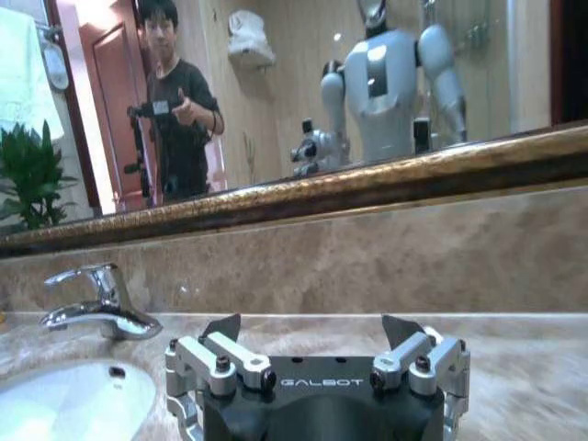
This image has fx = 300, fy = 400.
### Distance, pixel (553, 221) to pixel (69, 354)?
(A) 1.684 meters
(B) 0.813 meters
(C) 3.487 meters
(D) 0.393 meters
(B) 0.813 meters

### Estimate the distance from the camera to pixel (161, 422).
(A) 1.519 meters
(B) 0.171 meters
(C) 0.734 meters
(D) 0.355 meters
(D) 0.355 meters

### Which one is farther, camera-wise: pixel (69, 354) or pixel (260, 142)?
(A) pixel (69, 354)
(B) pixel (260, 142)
(B) pixel (260, 142)

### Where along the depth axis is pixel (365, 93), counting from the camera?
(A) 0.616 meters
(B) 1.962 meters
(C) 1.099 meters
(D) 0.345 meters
(C) 1.099 meters

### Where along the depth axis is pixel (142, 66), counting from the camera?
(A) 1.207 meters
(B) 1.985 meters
(B) 1.985 meters

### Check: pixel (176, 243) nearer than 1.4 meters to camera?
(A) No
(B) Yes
(B) Yes

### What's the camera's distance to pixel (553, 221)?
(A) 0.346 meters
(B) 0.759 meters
(A) 0.346 meters

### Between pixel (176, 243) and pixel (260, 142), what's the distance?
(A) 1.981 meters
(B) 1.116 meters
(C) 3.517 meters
(A) 1.981 meters

